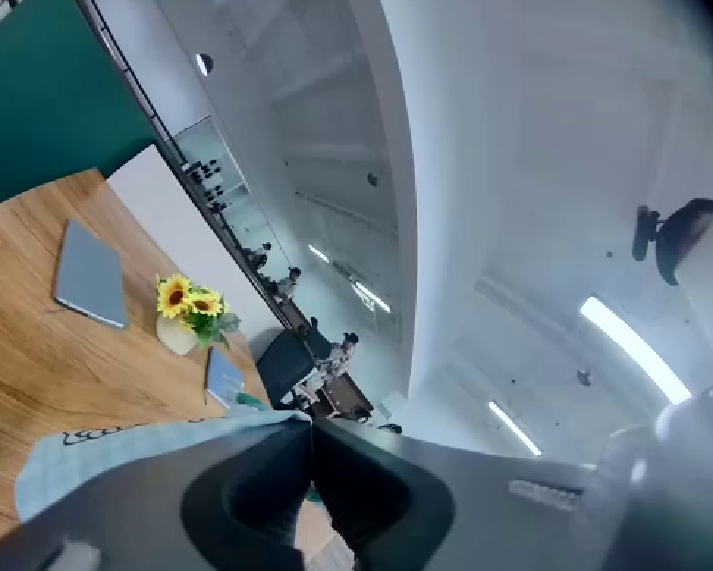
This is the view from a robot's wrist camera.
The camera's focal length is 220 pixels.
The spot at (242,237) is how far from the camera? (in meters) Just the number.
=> 4.783
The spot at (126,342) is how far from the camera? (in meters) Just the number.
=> 0.254
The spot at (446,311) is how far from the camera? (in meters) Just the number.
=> 2.873
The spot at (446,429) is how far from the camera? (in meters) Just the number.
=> 3.711
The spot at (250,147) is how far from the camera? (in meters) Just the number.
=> 4.247
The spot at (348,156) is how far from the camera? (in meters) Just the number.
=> 3.329
